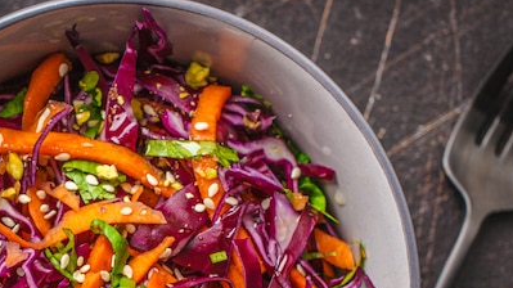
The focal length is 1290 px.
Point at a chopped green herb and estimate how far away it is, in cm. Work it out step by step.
Pixel: (189, 149)
Opposite edges: (145, 145), (237, 154)
Apparent span = √((237 - 145)² + (154 - 145)²) = 92 px
Actual span ≈ 2.6 cm
Distance = focal length × actual span / apparent span = 1290 × 2.6 / 92 = 36.5 cm
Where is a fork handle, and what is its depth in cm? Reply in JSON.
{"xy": [449, 274], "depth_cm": 42.4}
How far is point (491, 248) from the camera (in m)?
0.44
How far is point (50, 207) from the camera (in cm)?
36.1
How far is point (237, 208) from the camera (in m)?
0.36
